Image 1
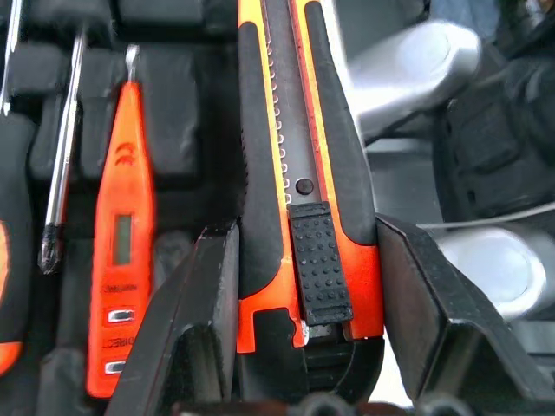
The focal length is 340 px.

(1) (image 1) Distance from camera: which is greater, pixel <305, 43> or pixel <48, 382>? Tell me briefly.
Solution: Pixel <305, 43> is farther.
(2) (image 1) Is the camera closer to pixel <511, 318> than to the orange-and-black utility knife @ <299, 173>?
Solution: no
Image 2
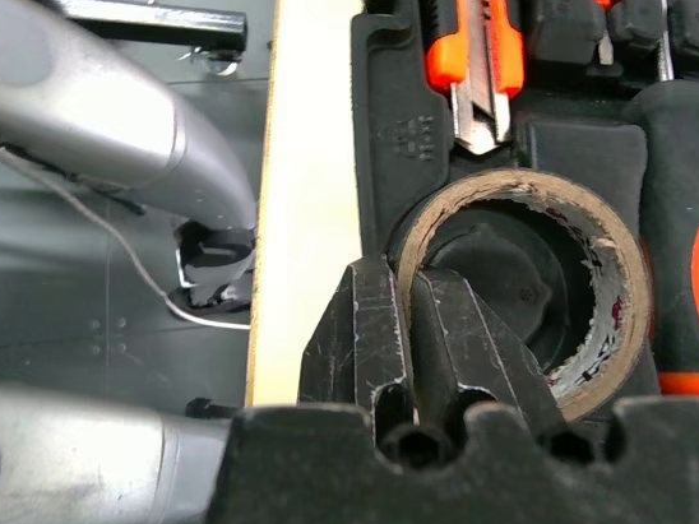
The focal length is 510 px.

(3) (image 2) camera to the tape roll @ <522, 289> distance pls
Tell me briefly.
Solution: 12.8 centimeters from the camera.
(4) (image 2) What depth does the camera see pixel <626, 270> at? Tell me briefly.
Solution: Pixel <626, 270> sits about 12.0 centimeters away.
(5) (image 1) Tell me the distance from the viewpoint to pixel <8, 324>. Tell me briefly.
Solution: Pixel <8, 324> sits about 9.5 centimeters away.
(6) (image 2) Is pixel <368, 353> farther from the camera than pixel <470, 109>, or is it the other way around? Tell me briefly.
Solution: My answer is pixel <470, 109>.
